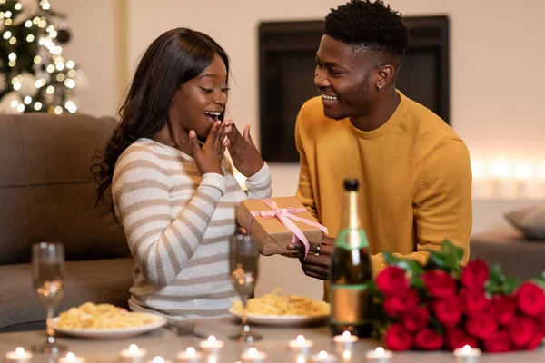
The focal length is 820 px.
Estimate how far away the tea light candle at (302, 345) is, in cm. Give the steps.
Edges: (289, 341), (308, 352)
Physical size ≈ 3.9 cm
Apparent size = √((308 − 289)² + (352 − 341)²) = 22 px
Depth = focal length × physical size ÷ apparent size = 820 × 3.9 ÷ 22 = 145.4 cm
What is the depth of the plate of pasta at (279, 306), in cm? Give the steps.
Edges: (229, 310), (329, 309)
Physical size ≈ 20.8 cm
Apparent size = √((329 − 229)² + (310 − 309)²) = 100 px
Depth = focal length × physical size ÷ apparent size = 820 × 20.8 ÷ 100 = 170.6 cm
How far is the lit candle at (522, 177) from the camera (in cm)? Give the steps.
Edges: (524, 160), (524, 198)
Physical size ≈ 26.1 cm
Apparent size = 198 − 160 = 38 px
Depth = focal length × physical size ÷ apparent size = 820 × 26.1 ÷ 38 = 563.2 cm
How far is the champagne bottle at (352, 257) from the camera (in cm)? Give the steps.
Edges: (350, 178), (350, 333)
Physical size ≈ 29.4 cm
Apparent size = 333 − 178 = 155 px
Depth = focal length × physical size ÷ apparent size = 820 × 29.4 ÷ 155 = 155.5 cm
